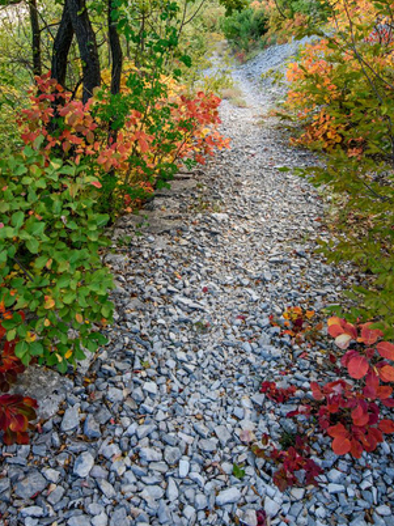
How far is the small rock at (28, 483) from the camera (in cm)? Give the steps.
Opposite edges: (16, 496), (43, 475)
True span ≈ 17.8 cm
Span in pixels = √((43 - 16)² + (496 - 475)²) = 34 px
Focal length ≈ 430 px
Depth = focal length × true span / span in pixels = 430 × 17.8 / 34 = 225.1 cm
